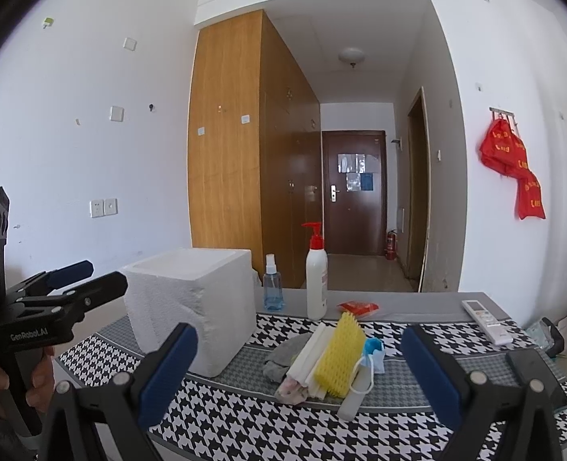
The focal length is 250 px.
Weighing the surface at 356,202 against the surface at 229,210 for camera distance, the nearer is the surface at 229,210.
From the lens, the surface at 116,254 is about 114 centimetres away.
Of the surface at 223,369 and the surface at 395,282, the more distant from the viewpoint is the surface at 395,282.
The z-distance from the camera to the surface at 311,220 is 317 centimetres.
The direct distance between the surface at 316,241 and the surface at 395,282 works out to 256 centimetres.
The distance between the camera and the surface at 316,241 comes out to 49 centimetres.
